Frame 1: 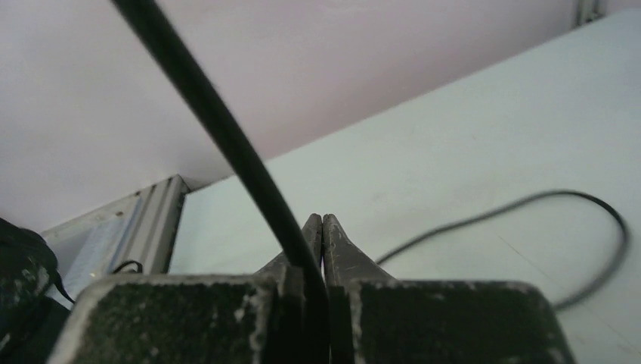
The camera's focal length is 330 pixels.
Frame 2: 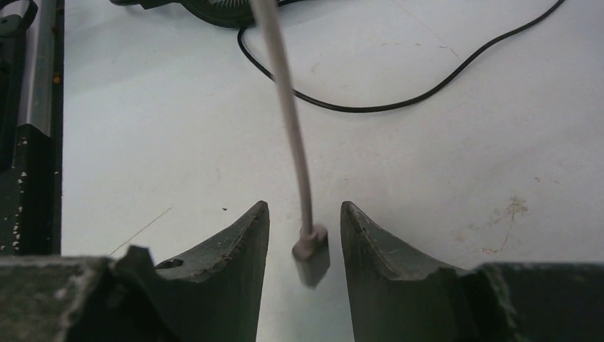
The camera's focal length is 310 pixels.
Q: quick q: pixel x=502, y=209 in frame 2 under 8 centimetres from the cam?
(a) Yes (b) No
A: b
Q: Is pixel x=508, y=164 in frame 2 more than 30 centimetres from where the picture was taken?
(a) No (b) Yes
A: a
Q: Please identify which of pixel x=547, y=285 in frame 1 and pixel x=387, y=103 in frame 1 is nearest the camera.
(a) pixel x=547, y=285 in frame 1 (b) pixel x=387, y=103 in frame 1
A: a
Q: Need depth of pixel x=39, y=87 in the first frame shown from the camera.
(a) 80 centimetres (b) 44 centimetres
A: b
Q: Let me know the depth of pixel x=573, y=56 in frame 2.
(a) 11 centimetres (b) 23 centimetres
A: b
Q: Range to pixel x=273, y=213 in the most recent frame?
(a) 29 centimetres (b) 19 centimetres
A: b
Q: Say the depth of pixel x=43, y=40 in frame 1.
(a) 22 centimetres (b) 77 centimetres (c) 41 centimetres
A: c
